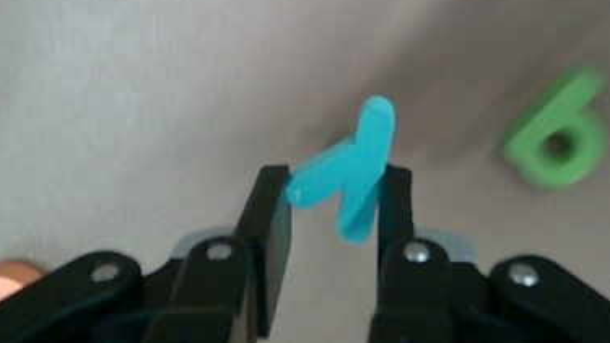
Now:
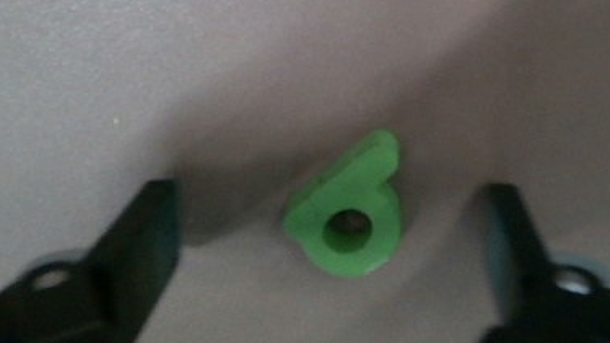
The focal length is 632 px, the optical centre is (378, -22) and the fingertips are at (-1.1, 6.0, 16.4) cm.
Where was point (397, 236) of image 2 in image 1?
[604, 145]
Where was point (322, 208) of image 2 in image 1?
[535, 134]
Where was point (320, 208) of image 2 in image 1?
[533, 134]
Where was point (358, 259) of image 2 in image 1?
[571, 168]
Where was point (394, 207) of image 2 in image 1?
[598, 123]
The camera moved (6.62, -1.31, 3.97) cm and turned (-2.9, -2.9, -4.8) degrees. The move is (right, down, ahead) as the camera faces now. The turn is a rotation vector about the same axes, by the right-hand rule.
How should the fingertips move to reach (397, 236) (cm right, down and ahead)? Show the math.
Match in image 1: (604, 145)
Lens distortion: small
Corrected for the turn = (604, 145) rotated by (2.9, 2.9, 4.8) degrees = (624, 134)
Parallax in x = 624 - 397 = 227 px
Pixels from centre = 624 - 378 = 246 px
Depth = (focal length * move right - pixels from centre * move ahead) / parallax = (632 * 6.62 - 246 * 3.97) / 227 = (4183.84 - 976.62) / 227 = 3207.22 / 227 = 14.1 cm
Right of the camera = (x - centre x) * depth / focal length = (397 - 378) * 14.1 / 632 = 0.4 cm
Down from the camera = (y - centre y) * depth / focal length = (236 - (-22)) * 14.1 / 632 = 5.8 cm
Offset = (right, down, depth) - fingertips = (0.4, 5.8, 14.1) - (-1.1, 6.0, 16.4) = (1.5, -0.2, -2.3) cm
Is that point where the fingertips would close? yes
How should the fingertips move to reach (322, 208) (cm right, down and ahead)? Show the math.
Match in image 1: (535, 134)
Lens distortion: small
Corrected for the turn = (535, 134) rotated by (2.9, 2.9, 4.8) degrees = (555, 116)
Parallax in x = 555 - 322 = 233 px
Pixels from centre = 555 - 378 = 177 px
Depth = (focal length * move right - pixels from centre * move ahead) / parallax = (632 * 6.62 - 177 * 3.97) / 233 = (4183.84 - 702.69) / 233 = 3481.15 / 233 = 14.9 cm
Right of the camera = (x - centre x) * depth / focal length = (322 - 378) * 14.9 / 632 = -1.3 cm
Down from the camera = (y - centre y) * depth / focal length = (208 - (-22)) * 14.9 / 632 = 5.4 cm
Offset = (right, down, depth) - fingertips = (-1.3, 5.4, 14.9) - (-1.1, 6.0, 16.4) = (-0.2, -0.6, -1.5) cm
Is that point where the fingertips would close? yes
